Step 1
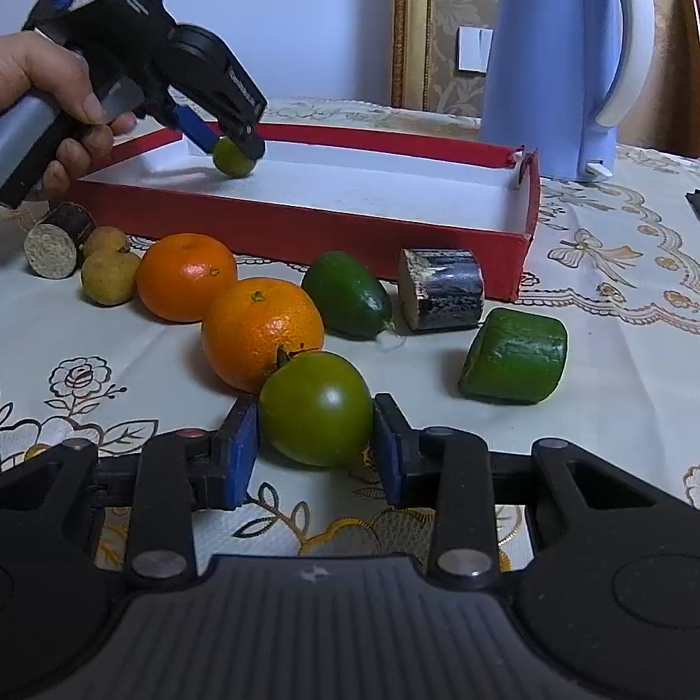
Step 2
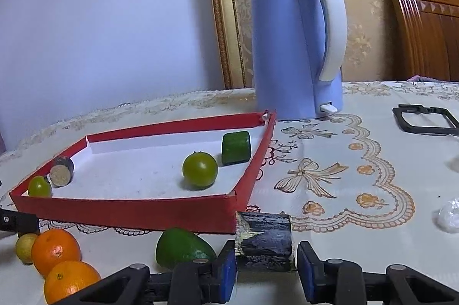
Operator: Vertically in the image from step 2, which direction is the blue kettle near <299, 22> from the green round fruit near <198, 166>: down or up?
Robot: Up.
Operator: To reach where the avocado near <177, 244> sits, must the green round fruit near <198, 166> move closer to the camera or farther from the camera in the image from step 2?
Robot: Closer.
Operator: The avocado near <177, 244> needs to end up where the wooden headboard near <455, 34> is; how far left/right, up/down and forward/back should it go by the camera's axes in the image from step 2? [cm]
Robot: 78.4 centimetres to the right, 60.2 centimetres up, 68.8 centimetres forward.
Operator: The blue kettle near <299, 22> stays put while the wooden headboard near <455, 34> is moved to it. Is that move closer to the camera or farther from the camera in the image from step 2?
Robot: Closer.
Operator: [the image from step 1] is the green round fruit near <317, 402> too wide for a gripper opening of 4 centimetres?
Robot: No.
